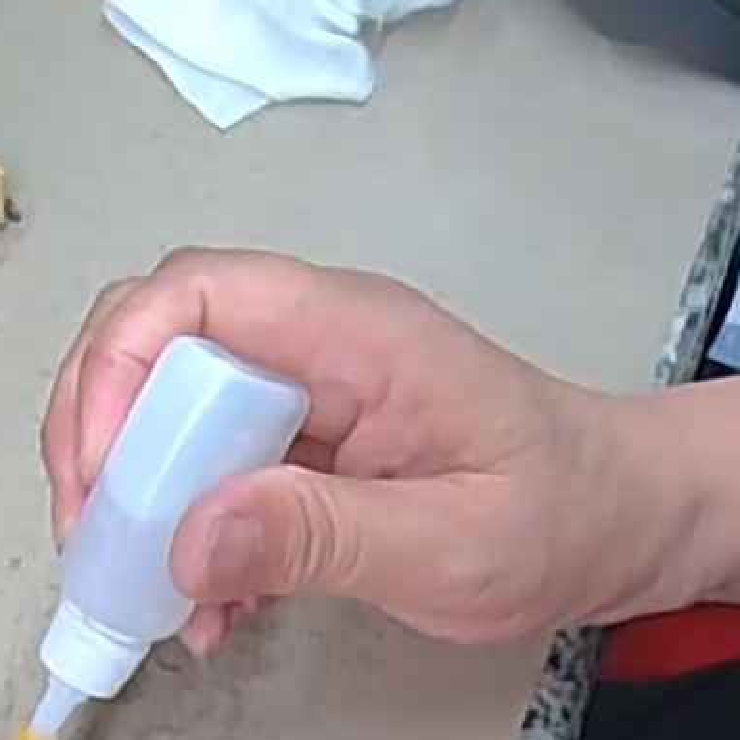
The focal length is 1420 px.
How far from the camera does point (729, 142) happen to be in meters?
0.390

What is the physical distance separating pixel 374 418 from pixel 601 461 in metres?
0.044

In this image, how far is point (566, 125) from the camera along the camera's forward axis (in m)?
0.392

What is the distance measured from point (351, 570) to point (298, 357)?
37 millimetres

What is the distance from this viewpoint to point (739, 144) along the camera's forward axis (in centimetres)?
39.0

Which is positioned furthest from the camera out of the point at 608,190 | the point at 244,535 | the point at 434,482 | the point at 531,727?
the point at 608,190

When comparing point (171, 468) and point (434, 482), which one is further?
point (434, 482)

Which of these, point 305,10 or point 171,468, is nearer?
point 171,468

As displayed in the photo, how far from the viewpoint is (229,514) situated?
222mm

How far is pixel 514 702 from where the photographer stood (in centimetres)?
30.6

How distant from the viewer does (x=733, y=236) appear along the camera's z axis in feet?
1.241

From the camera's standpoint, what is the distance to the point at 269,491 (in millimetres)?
230

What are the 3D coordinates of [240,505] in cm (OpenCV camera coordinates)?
(-2.0, 2.1, 22.4)

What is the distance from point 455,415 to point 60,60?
201 mm

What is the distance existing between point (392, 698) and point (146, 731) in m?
0.053

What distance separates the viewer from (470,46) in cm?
40.2

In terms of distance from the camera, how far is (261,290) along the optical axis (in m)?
0.237

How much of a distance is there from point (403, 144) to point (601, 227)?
0.056 meters

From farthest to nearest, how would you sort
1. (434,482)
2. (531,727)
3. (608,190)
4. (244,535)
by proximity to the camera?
(608,190) → (531,727) → (434,482) → (244,535)

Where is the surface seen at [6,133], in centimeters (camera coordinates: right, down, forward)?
(-9.7, -6.3, 37.3)

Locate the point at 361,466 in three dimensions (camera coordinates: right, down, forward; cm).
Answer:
(-0.2, 1.7, 25.1)

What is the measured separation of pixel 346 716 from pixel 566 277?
130 mm
